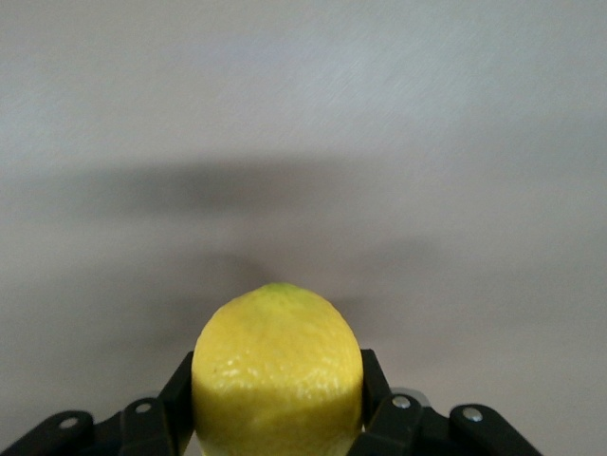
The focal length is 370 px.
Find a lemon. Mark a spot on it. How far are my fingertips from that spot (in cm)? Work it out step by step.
Where the fingertips would meet: at (281, 363), depth ≈ 16.4 cm
Lemon: at (277, 365), depth ≈ 11.6 cm
Forward = object depth - fingertip depth = 11.6 - 16.4 = -4.8 cm
Right of the fingertips ≈ 0.2 cm
Down from the fingertips ≈ -1.7 cm
Total distance = √(forward² + right² + down²) = √((-4.8)² + 0.2² + (-1.7)²) = 5.1 cm
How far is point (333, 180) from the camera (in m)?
0.188
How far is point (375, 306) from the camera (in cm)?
20.4
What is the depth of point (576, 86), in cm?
17.6
